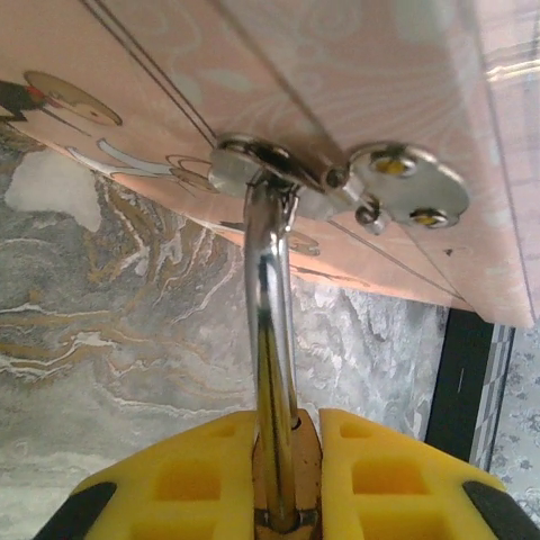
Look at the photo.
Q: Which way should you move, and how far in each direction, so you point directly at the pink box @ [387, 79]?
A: Right: 0.9cm / up: 7.0cm.
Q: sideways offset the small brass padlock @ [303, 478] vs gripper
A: Right: 0.3cm.
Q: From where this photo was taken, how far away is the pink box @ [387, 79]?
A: 4.2cm.
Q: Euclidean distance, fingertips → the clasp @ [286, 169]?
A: 5.8cm.
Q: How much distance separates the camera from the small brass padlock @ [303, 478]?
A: 7.1cm.
